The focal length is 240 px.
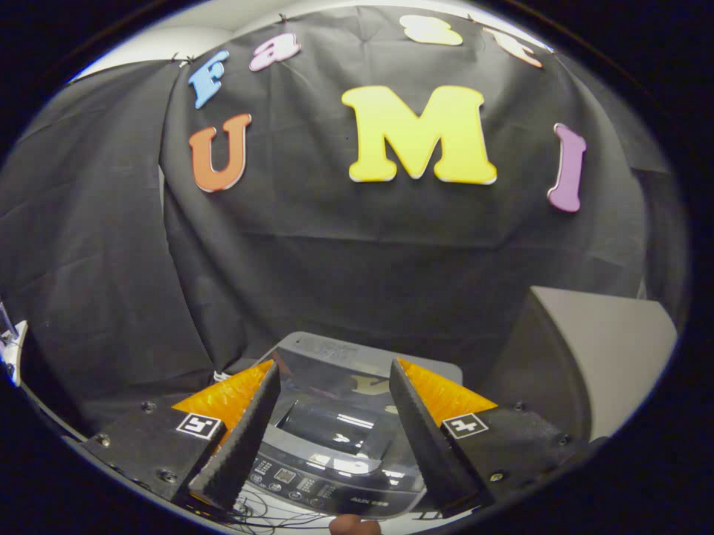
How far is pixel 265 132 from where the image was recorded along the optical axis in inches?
22.89

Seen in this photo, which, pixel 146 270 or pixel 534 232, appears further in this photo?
pixel 146 270

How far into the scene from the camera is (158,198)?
673 millimetres

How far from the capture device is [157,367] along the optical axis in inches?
26.88

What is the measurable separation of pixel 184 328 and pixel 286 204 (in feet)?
2.50

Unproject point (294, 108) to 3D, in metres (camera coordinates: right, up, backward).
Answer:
(-0.170, 0.534, -0.529)

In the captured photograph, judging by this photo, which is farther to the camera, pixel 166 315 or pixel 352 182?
pixel 166 315

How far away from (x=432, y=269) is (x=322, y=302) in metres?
0.36

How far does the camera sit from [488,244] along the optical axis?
1.740ft

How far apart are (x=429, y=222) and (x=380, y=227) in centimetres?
12.5

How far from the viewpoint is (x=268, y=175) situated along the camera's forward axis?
0.63 meters

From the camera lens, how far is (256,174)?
64.4 centimetres

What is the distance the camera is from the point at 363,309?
0.71 metres

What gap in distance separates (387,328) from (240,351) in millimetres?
732

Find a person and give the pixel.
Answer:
[354,525]

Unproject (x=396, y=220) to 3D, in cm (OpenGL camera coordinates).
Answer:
(10.0, 13.4, -58.0)

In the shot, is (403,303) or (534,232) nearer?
(534,232)

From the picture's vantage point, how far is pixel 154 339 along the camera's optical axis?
68.8 cm
